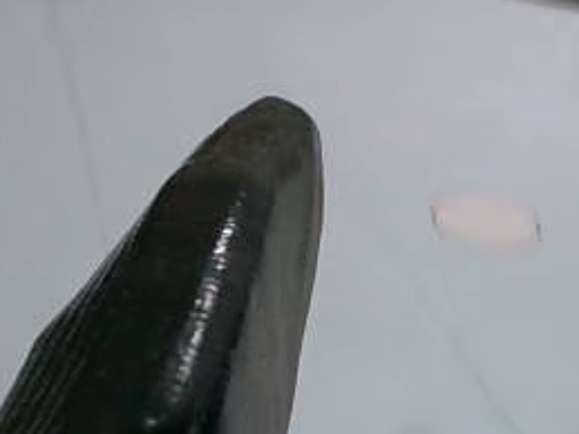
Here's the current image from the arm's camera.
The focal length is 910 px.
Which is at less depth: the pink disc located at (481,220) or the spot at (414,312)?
The spot at (414,312)
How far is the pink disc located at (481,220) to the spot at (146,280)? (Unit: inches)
Approx. 13.6 in
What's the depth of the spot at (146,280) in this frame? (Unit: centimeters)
Approx. 6.7 cm
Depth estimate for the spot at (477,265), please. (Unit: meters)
Approx. 0.365 m
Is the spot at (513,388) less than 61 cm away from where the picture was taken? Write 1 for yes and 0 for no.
1
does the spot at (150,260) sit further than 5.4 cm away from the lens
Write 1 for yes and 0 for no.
1
